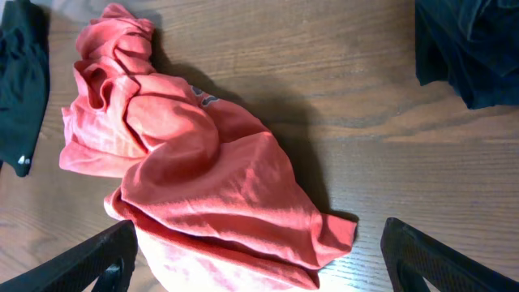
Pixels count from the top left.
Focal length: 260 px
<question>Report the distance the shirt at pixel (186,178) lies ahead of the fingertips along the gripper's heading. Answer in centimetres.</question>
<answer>14.0 centimeters.</answer>
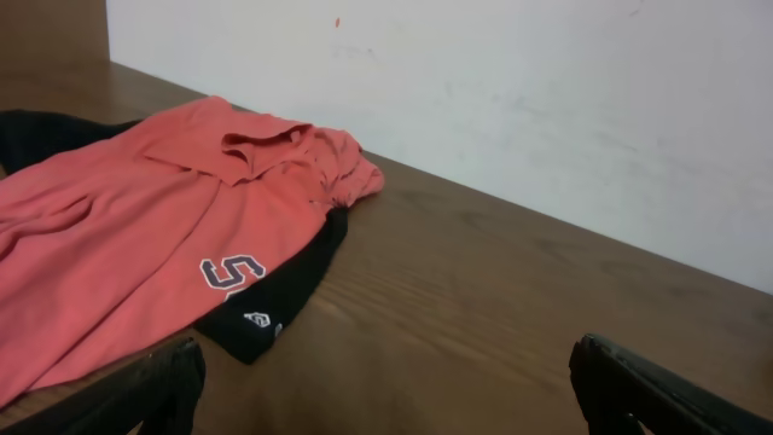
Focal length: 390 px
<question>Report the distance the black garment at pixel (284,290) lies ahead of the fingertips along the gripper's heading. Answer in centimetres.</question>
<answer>19.1 centimeters.</answer>
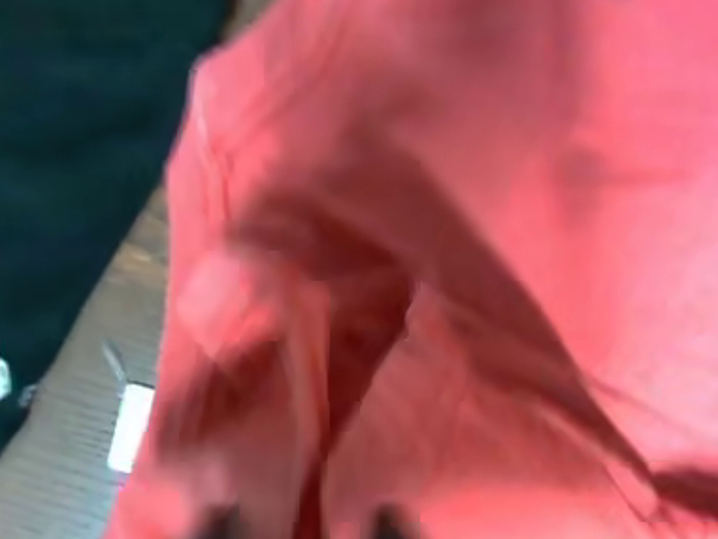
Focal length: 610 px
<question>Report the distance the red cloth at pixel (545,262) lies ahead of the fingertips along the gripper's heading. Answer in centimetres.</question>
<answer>11.9 centimeters.</answer>
